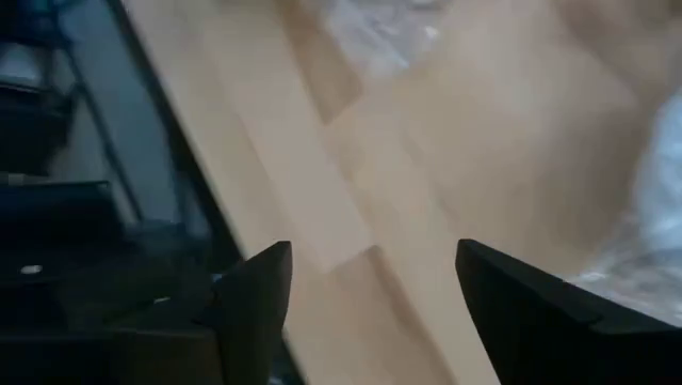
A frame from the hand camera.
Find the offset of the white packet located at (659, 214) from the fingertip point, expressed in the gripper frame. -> right 4 inches; up 0 inches; forward 0 inches
